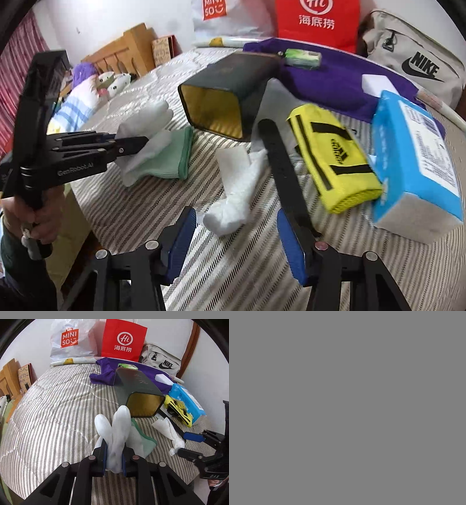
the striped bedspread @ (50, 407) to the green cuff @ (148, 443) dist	0.210 m
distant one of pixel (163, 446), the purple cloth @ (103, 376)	the purple cloth @ (103, 376)
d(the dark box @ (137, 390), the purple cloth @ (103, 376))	0.131 m
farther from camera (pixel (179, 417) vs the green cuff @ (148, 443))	pixel (179, 417)
